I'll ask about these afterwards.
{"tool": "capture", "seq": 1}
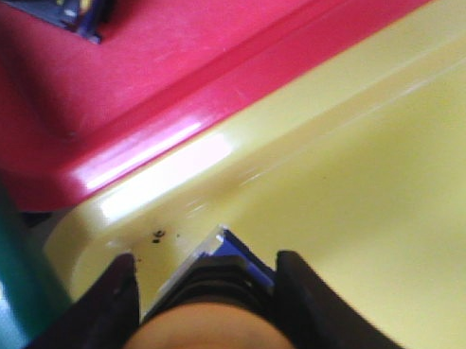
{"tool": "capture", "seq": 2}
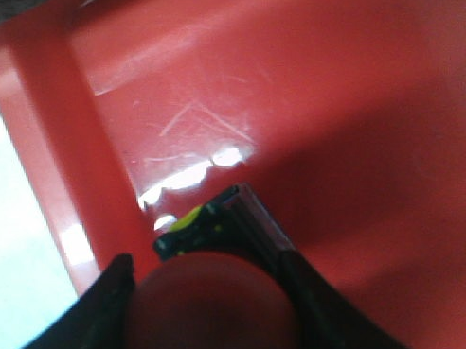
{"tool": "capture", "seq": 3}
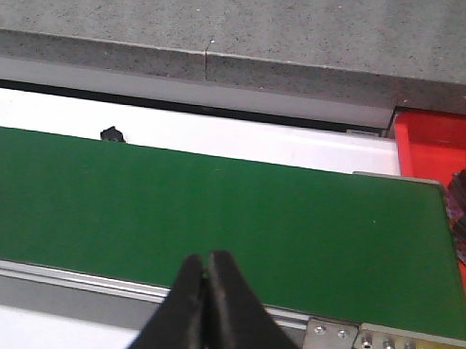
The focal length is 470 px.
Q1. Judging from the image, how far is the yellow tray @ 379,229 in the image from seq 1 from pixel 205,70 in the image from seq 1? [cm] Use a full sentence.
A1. The distance separating the yellow tray @ 379,229 in the image from seq 1 and pixel 205,70 in the image from seq 1 is roughly 9.3 cm.

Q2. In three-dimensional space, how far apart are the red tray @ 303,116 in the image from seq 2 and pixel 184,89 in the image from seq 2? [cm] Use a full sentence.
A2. distance from the red tray @ 303,116 in the image from seq 2 to pixel 184,89 in the image from seq 2 is roughly 4.8 cm

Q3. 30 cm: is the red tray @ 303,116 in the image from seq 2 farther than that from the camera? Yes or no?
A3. no

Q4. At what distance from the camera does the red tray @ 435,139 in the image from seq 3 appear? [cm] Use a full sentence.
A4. Relative to the camera, the red tray @ 435,139 in the image from seq 3 sits at a depth of 54.8 cm.

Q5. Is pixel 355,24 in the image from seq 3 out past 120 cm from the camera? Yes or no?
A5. no

